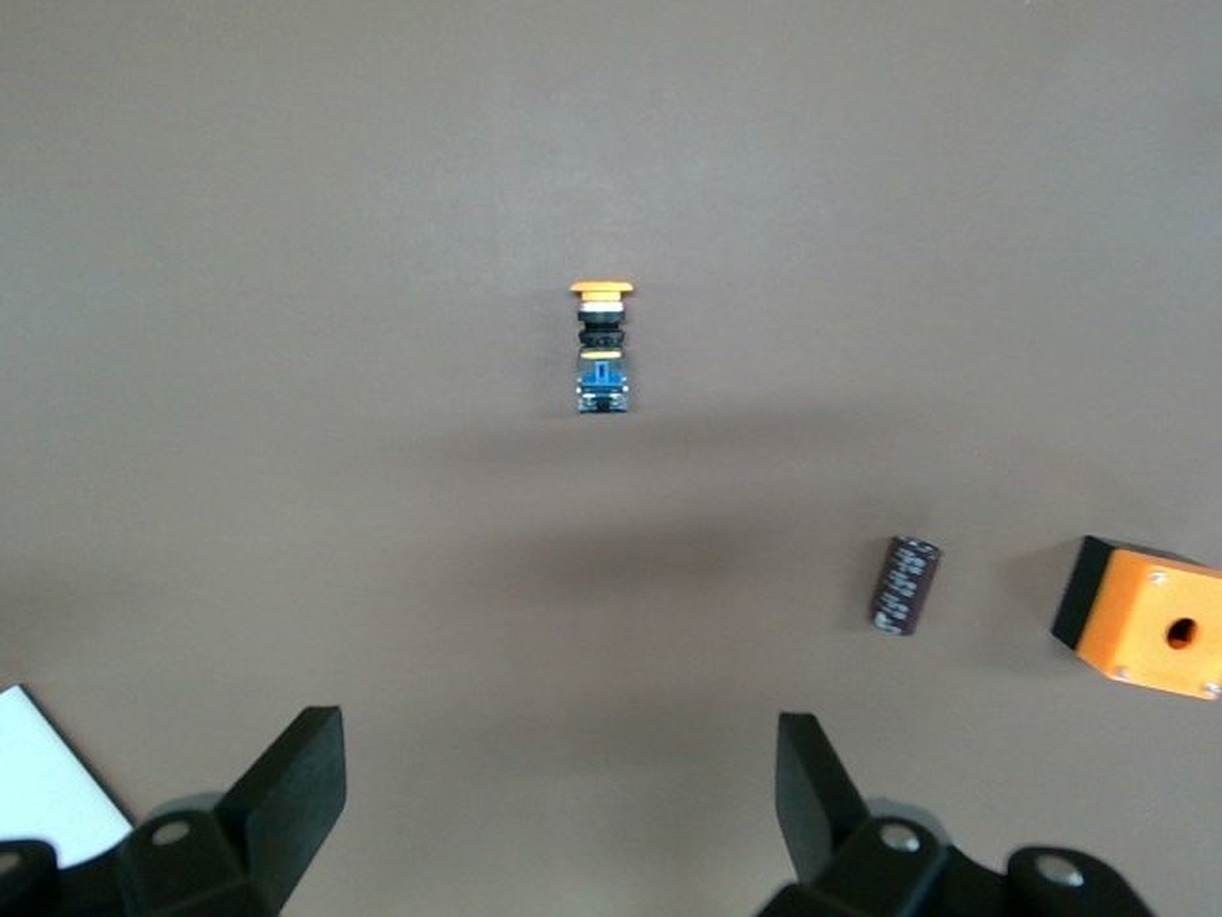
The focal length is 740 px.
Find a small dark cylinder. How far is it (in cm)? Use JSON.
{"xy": [905, 585], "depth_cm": 49.2}
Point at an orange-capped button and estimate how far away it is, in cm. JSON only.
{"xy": [602, 342], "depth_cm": 45.1}
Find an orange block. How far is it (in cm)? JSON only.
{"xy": [1142, 616], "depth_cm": 45.4}
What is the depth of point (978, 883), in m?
0.10
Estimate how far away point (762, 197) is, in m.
0.46
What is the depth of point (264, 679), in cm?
53.2
